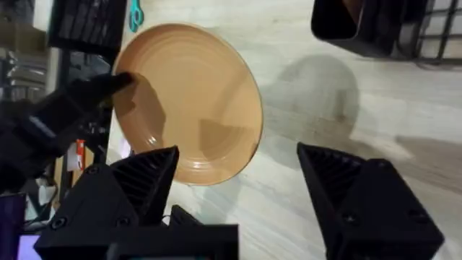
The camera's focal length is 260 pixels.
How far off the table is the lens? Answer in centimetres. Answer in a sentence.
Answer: The camera is at 38.2 cm.
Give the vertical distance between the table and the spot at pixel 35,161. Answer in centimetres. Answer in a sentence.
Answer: Its height is 33.0 cm.
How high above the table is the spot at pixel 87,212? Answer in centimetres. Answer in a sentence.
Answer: It's 34.7 cm up.
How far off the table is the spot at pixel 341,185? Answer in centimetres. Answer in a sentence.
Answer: It's 26.7 cm up.
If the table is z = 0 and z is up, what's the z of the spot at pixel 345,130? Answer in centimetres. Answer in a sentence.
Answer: Its height is 0.0 cm.
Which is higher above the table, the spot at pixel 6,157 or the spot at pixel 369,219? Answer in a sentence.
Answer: It's the spot at pixel 6,157.
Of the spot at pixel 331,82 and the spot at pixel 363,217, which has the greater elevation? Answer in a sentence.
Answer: It's the spot at pixel 363,217.
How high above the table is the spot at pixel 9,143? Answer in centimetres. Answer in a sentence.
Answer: Its height is 34.8 cm.
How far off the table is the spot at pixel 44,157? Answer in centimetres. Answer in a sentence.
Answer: Its height is 32.3 cm.
